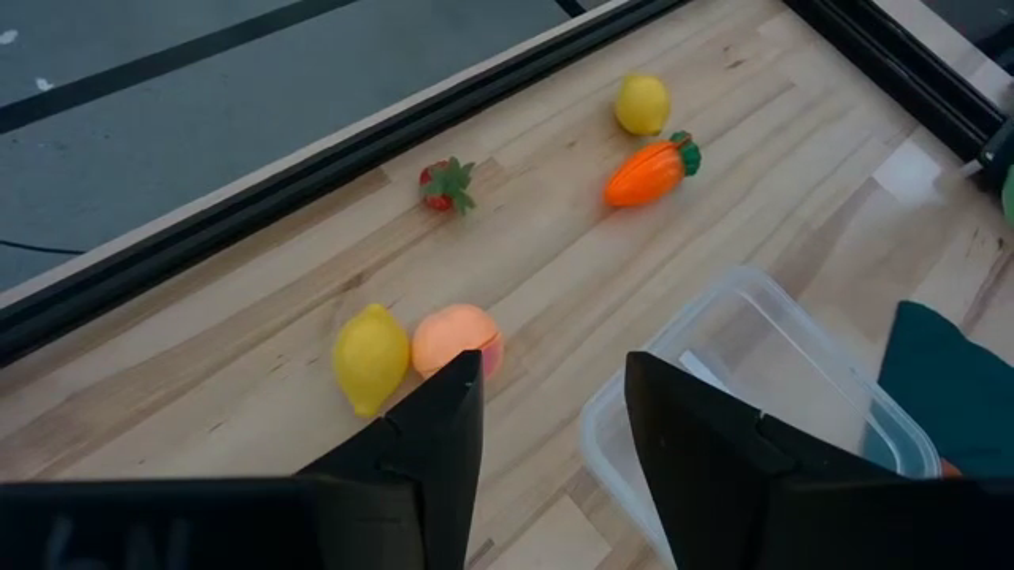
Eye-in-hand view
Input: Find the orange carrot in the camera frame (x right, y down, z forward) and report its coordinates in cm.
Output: (10.4, -8.9, 38.2)
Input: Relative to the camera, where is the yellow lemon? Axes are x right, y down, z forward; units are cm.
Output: (-7.6, 3.9, 28.0)
